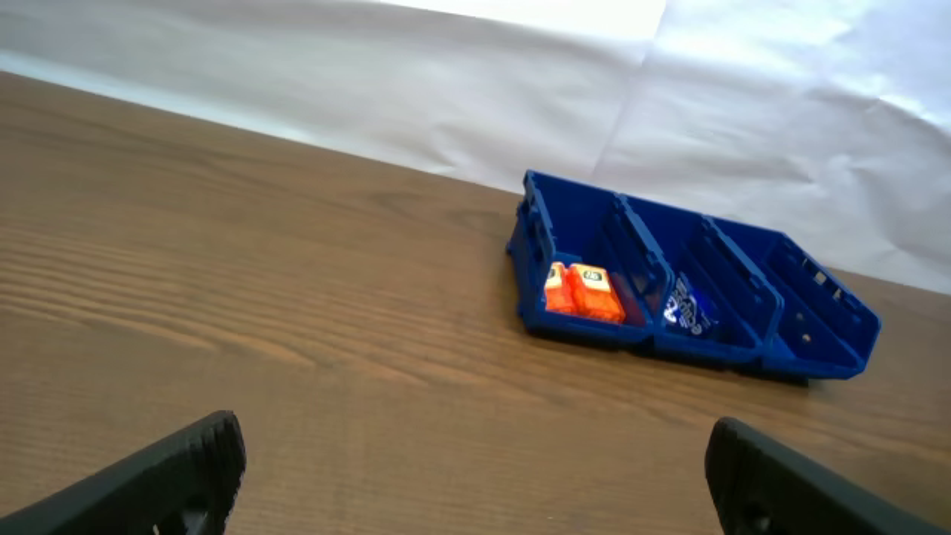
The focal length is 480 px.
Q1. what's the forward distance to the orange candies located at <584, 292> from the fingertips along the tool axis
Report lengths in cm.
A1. 29.0 cm

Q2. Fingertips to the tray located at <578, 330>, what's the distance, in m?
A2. 0.295 m

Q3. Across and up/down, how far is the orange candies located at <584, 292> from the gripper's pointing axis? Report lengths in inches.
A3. right by 3.2 in, down by 4.9 in

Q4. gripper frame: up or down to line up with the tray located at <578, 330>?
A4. down

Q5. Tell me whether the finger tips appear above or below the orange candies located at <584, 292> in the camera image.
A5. below

